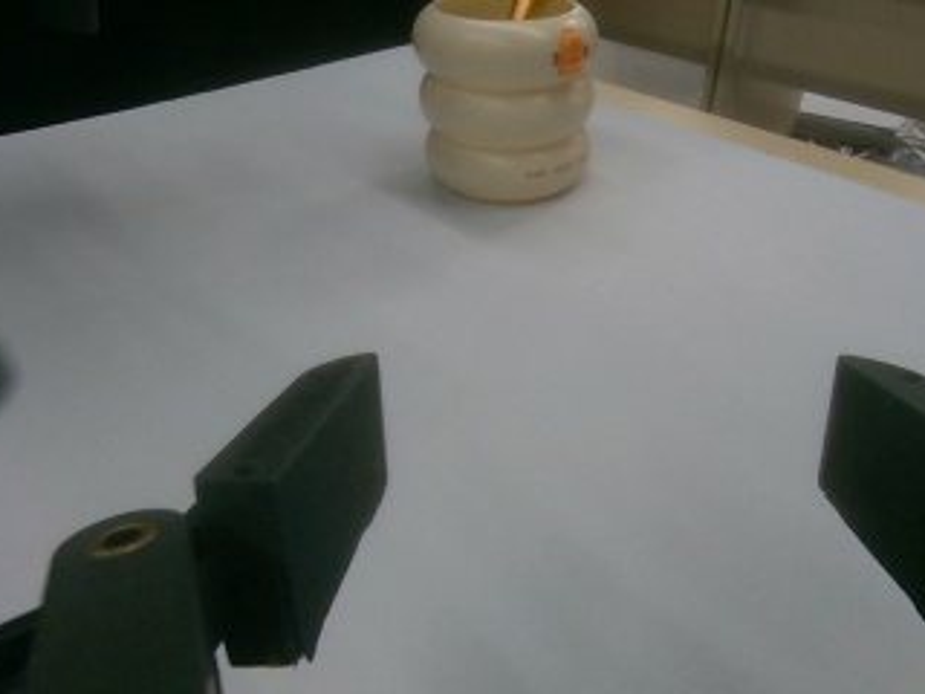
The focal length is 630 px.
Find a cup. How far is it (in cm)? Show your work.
Location: (507, 88)
Edge pixels: (420, 101), (591, 101)
Apparent size = 591 - 420 = 171 px
True size ≈ 9.8 cm
Depth = focal length × true size / apparent size = 630 × 9.8 / 171 = 36.1 cm
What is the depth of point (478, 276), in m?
0.319
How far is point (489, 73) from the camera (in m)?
0.325
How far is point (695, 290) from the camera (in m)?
0.314
